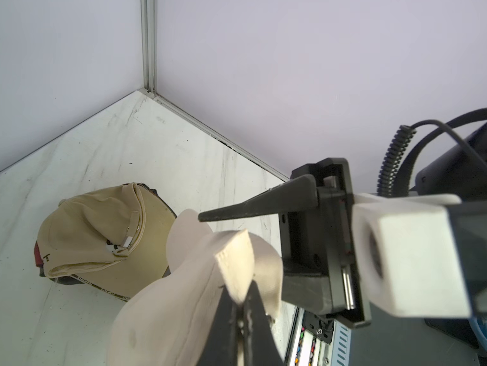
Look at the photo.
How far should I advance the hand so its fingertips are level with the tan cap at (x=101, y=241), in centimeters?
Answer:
~25.1 cm.
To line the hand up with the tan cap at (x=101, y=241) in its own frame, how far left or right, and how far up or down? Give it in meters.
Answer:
0.271 m to the left / 0.212 m down.
